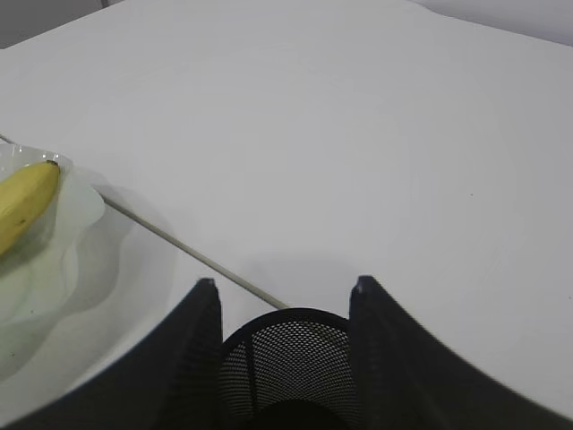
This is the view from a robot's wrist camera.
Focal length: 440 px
Q: the camera and point x=39, y=126 less than 23 cm apart?
A: No
Q: Compared with point x=282, y=306, is point x=492, y=202 closer to the camera?
A: No
Q: In terms of distance to the camera, which is greater: point x=466, y=398 or point x=343, y=388? Answer in a sentence.
A: Between point x=466, y=398 and point x=343, y=388, the one lying at greater depth is point x=343, y=388.
Q: Measure how far point x=492, y=202 and point x=282, y=306 are from each other. A rough figure will do. Answer in a sentence.
A: The 3D distance between point x=492, y=202 and point x=282, y=306 comes to 22 cm.
